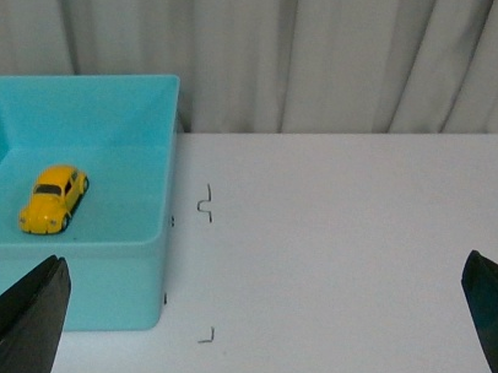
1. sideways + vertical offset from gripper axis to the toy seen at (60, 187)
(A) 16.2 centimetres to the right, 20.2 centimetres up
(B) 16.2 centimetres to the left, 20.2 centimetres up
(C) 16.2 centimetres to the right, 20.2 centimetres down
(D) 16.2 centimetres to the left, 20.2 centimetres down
(D) 16.2 centimetres to the left, 20.2 centimetres down
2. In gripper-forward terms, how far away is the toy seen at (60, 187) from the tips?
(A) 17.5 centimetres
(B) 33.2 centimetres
(B) 33.2 centimetres
